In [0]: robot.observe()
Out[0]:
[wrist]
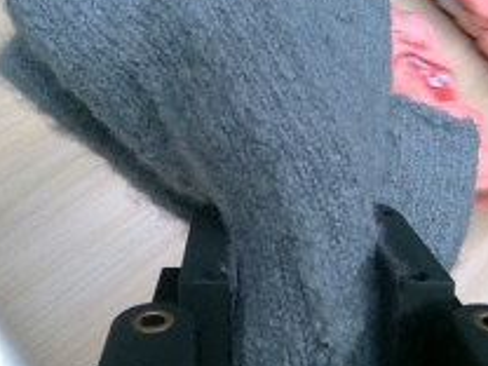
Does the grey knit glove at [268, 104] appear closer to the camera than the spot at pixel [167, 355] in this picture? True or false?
False.

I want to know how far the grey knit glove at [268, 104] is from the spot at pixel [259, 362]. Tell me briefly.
The distance is about 43 mm.

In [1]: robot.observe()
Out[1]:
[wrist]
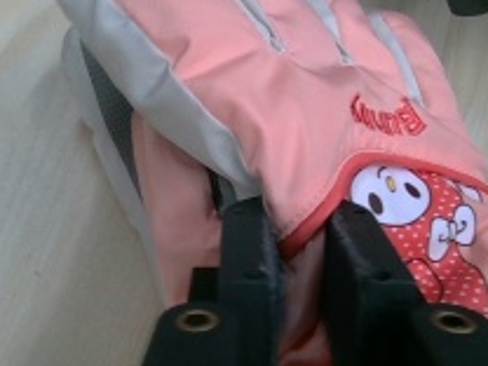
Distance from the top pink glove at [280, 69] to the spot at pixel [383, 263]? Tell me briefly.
Around 45 mm, point to point.

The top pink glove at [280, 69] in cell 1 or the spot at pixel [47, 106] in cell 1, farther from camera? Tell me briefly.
The spot at pixel [47, 106] in cell 1 is more distant.

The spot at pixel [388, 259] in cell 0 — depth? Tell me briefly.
The spot at pixel [388, 259] in cell 0 sits about 82 mm away.

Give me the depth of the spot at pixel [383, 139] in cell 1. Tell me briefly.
Around 111 mm.

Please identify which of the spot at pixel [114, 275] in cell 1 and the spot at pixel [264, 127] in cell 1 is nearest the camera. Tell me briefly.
The nearer one is the spot at pixel [264, 127] in cell 1.

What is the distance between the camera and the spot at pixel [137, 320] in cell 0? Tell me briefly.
The depth is 72 mm.

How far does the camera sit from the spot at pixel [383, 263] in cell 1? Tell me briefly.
Looks like 79 mm.

